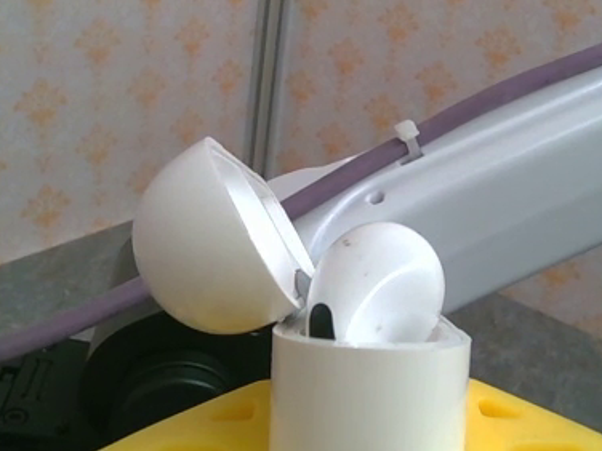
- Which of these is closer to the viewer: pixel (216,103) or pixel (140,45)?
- Pixel (140,45)
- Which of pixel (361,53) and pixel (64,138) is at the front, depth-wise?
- Pixel (64,138)
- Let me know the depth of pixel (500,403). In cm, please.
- 7.7 cm
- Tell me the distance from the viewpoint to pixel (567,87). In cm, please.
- 19.5 cm
